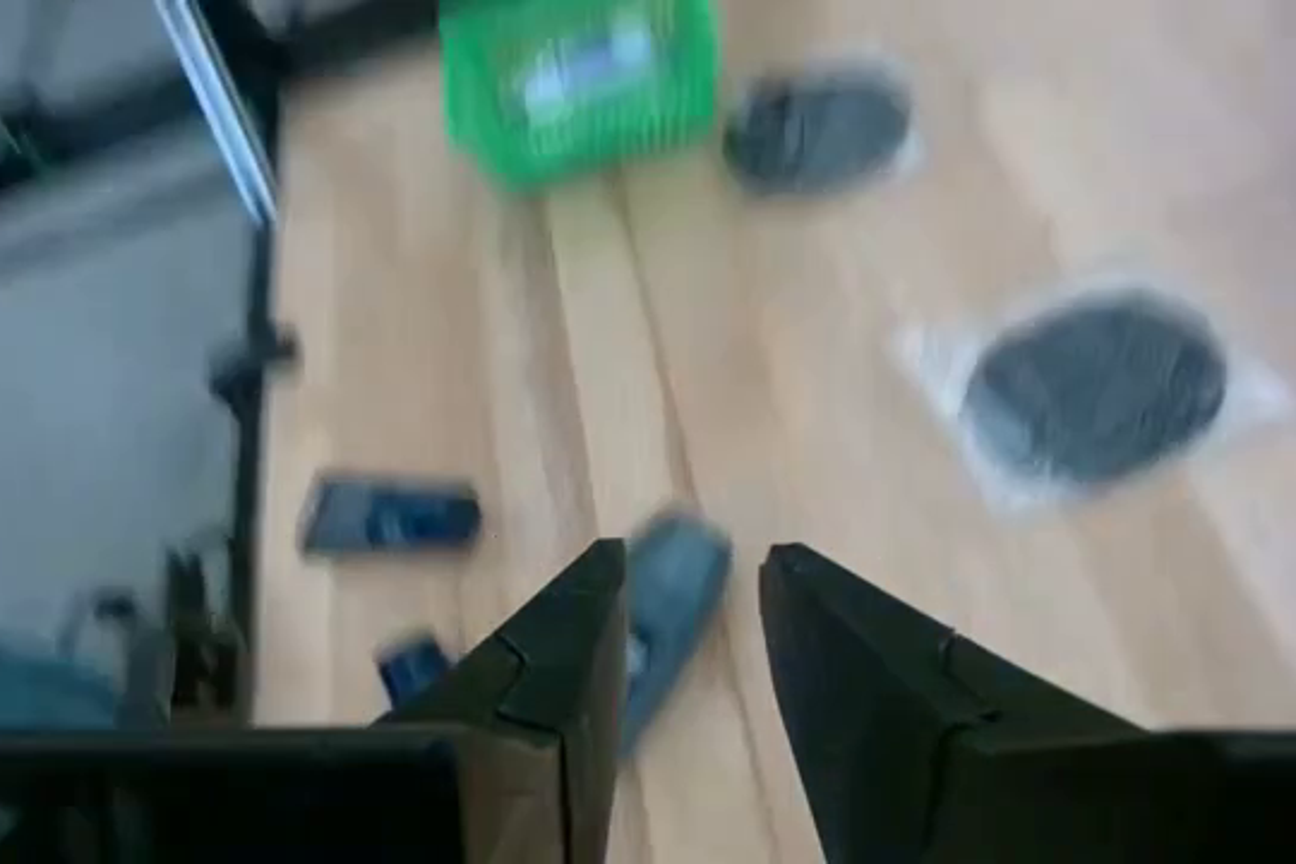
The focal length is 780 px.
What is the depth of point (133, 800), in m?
0.035
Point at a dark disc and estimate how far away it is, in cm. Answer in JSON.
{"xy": [1095, 392], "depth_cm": 31.9}
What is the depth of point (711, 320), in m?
0.389
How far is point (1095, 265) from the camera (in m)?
0.345
